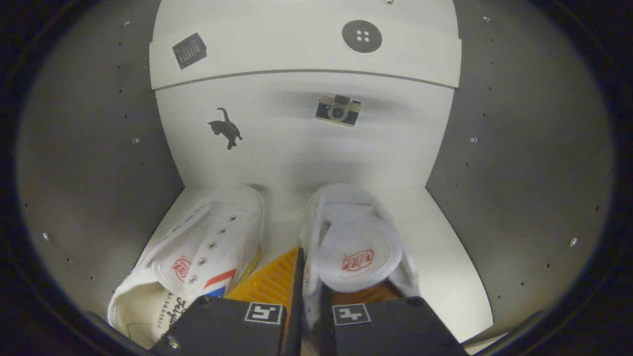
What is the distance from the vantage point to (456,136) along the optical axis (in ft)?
0.612

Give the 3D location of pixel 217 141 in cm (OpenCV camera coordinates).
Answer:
(-10.9, -4.6, 20.5)

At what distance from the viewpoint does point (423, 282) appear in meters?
0.140

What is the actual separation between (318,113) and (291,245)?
14.8cm

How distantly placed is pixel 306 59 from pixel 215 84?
9.2 cm

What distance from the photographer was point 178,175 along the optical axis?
0.229m

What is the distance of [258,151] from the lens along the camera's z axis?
21.4 cm

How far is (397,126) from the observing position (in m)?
0.201

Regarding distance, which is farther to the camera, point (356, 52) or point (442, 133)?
point (442, 133)

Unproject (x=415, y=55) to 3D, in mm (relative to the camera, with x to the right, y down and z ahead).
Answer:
(100, -139, 151)

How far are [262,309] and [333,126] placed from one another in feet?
0.607

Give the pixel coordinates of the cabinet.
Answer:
(92, 149)

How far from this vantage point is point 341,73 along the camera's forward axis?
0.167 meters

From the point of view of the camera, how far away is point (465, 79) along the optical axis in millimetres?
151

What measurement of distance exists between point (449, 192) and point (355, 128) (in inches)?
5.49

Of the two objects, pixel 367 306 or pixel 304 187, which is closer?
pixel 367 306

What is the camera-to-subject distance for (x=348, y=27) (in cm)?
13.7

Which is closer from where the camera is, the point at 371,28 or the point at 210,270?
the point at 210,270
